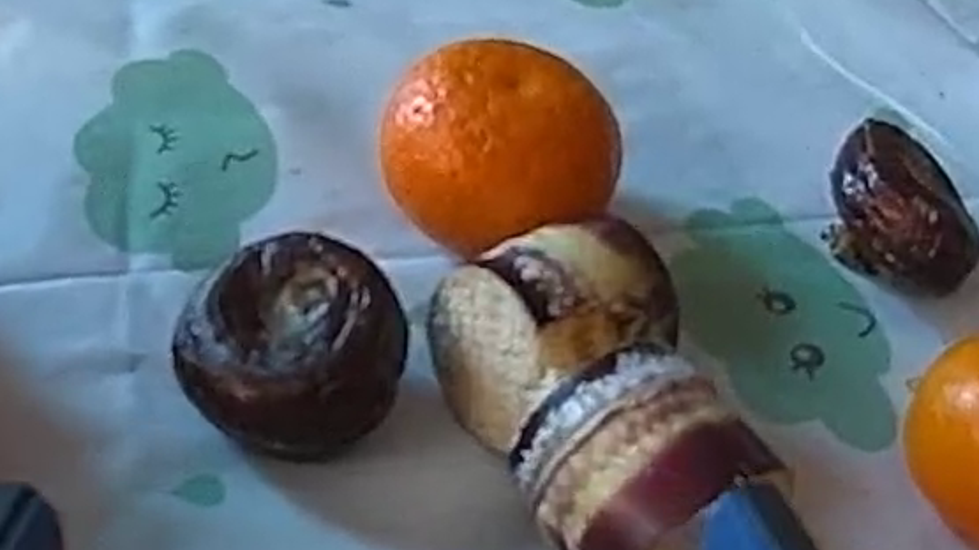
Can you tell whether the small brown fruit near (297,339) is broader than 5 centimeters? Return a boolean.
False
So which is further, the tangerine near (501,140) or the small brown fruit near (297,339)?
The tangerine
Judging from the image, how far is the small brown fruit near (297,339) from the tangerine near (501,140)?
5.5 centimeters
